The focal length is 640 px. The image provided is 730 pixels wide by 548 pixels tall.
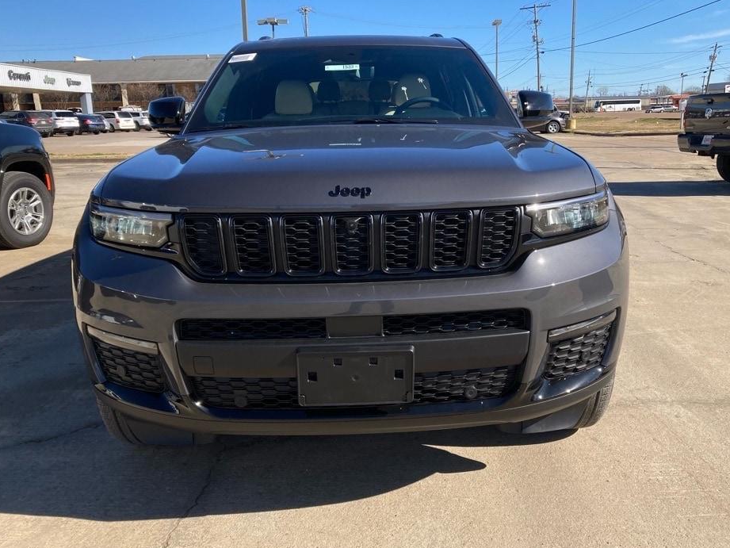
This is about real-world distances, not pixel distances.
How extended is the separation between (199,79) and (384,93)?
70015mm

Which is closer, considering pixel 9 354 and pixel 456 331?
pixel 456 331

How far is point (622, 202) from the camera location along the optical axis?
373 inches

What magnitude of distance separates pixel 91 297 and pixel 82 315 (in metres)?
0.10

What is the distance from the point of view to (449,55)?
3.79 m

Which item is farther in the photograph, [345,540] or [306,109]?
[306,109]

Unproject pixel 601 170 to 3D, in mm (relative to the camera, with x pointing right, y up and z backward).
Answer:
(5181, 2254, -13817)

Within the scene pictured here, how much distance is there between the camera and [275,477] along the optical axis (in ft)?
8.66

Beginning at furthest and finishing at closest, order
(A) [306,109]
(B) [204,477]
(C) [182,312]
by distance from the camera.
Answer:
1. (A) [306,109]
2. (B) [204,477]
3. (C) [182,312]

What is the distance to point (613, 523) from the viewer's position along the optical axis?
2.30 metres

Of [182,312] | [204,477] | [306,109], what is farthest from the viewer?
[306,109]

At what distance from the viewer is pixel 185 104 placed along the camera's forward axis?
4021 millimetres

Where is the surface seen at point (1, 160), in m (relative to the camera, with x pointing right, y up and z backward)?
(-3.58, 1.12, -6.33)

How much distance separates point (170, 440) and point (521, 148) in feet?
5.76

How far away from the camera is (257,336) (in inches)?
80.1

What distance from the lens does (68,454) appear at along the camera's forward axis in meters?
2.83

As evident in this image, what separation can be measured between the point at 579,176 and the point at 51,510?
234 cm

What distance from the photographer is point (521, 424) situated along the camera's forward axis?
2.34 m

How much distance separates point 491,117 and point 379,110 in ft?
1.95

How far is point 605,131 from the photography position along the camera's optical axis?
117 feet

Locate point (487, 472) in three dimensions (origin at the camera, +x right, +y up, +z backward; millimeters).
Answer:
(509, -820, -2639)

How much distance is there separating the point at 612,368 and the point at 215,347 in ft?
4.61

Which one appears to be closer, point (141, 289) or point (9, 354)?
point (141, 289)
